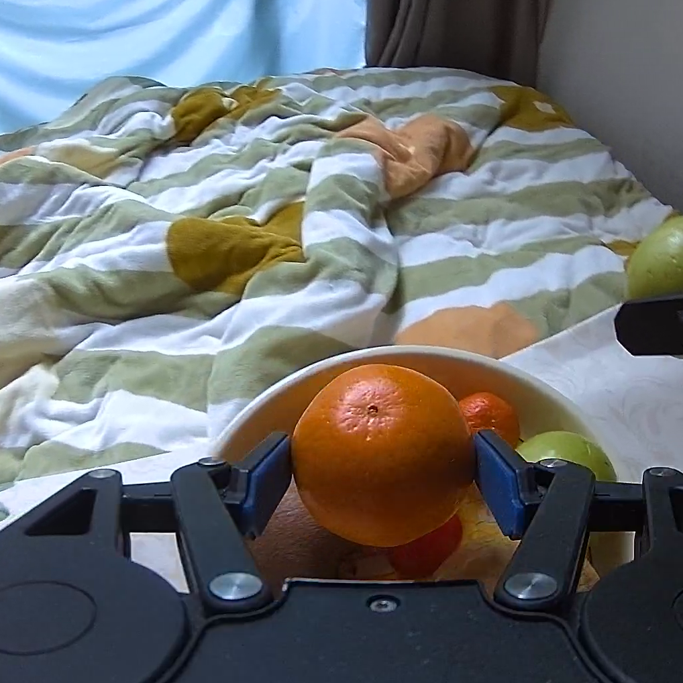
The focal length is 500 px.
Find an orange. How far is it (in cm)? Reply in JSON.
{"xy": [382, 448], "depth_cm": 12.7}
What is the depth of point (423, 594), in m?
0.06
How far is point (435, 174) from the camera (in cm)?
74.8
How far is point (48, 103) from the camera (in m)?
0.99
